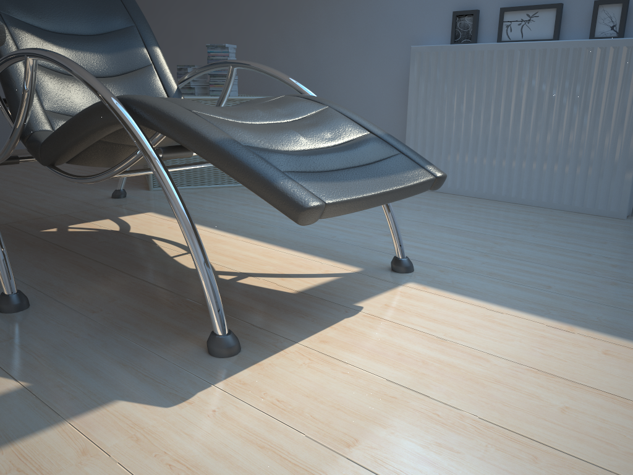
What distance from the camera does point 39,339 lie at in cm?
128

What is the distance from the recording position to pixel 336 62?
3563 mm

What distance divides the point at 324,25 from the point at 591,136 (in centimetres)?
184

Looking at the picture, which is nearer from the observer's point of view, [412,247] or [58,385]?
[58,385]

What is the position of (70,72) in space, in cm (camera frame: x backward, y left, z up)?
(-141, 63, 43)

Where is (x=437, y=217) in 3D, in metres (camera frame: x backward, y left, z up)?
(-2.53, -0.56, 0.09)

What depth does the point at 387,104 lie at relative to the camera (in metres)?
3.38

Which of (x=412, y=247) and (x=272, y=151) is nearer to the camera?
(x=272, y=151)

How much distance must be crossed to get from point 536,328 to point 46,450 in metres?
1.11

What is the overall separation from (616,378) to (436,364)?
37 cm

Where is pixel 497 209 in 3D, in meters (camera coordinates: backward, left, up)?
(-2.72, -0.90, 0.14)

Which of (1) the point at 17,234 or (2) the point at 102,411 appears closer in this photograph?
(2) the point at 102,411

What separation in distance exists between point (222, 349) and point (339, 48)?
2.77m

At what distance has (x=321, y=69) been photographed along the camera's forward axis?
3.65 meters

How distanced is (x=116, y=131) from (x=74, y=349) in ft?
2.12

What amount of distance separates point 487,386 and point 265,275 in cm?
82

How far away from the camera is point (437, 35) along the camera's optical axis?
3.08m

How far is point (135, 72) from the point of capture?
2.21 meters

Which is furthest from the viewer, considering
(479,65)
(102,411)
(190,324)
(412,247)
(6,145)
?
(479,65)

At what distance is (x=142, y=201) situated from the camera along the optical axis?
2.78m

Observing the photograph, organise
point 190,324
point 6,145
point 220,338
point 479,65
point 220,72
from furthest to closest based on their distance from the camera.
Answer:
point 220,72, point 479,65, point 6,145, point 190,324, point 220,338

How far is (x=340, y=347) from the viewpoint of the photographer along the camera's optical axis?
4.14ft

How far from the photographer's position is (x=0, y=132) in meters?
4.33
